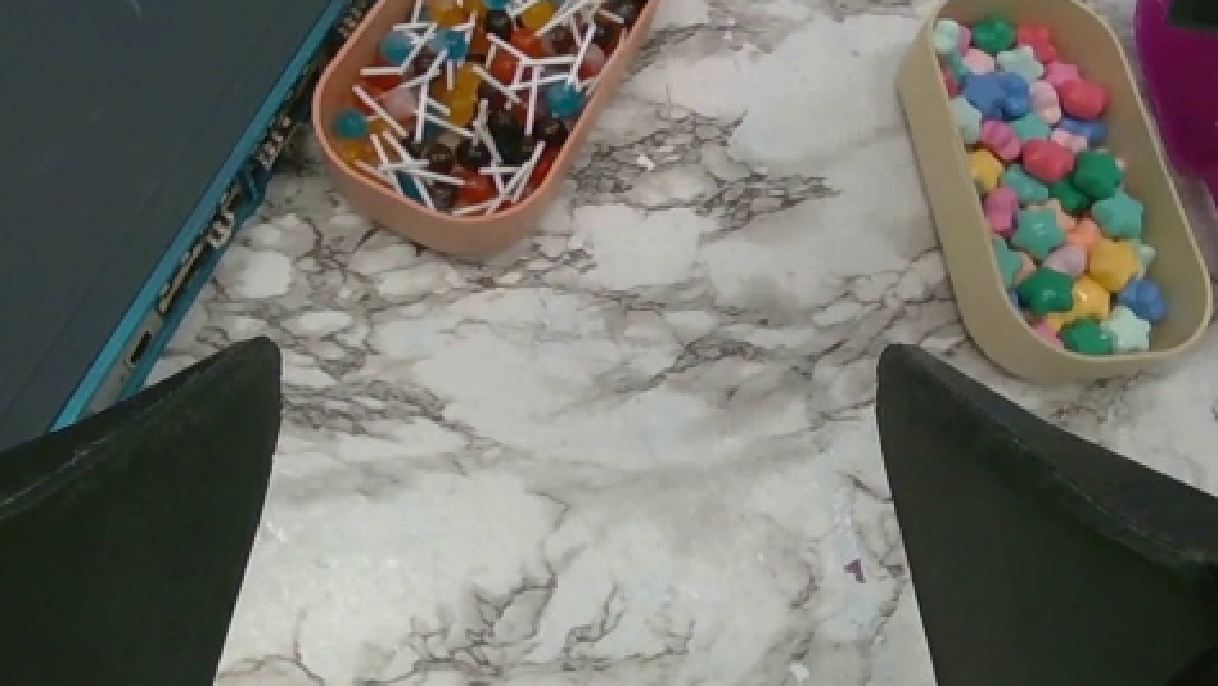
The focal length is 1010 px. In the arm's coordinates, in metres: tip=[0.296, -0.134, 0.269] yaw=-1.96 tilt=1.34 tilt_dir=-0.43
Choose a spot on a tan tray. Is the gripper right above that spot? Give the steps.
Tan tray: pixel (993, 319)
Where the gripper would land: (483, 597)
Error right in the image ≈ 0.208 m
Error up in the image ≈ 0.114 m
Image right, in the arm's axes = (cos(yaw), sin(yaw)) = (cos(-1.96), sin(-1.96)) = (-0.379, -0.925)
Image up, in the arm's axes = (-sin(yaw), cos(yaw)) = (0.925, -0.379)
Move = error right * image right + error up * image up = 0.208 * (-0.379, -0.925) + 0.114 * (0.925, -0.379) = (0.027, -0.236) m
Target = tip + move = (0.296, -0.134) + (0.027, -0.236) = (0.323, -0.370) m
Length of the move = sqrt(0.027^2 + (-0.236)^2) = 0.238 m
Lined up (within 0.02 m)? 0.238 >= 0.02, so no
